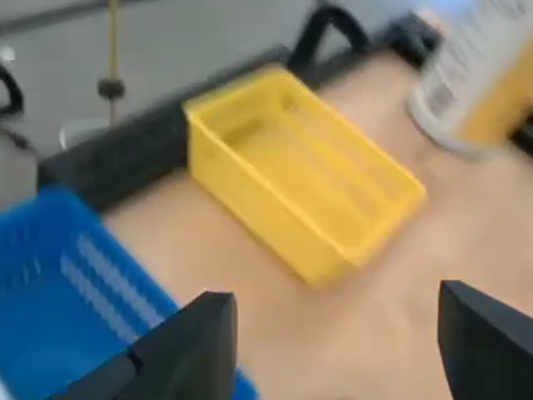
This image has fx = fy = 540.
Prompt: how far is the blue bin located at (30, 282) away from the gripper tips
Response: 24.3 cm.

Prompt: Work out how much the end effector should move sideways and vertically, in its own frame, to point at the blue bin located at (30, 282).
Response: Left by 15.2 cm / down by 8.7 cm.

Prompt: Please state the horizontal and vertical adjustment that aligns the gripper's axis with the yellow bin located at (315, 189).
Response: Right by 1.4 cm / down by 8.1 cm.

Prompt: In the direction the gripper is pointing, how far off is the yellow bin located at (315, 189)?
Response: 31.9 cm.

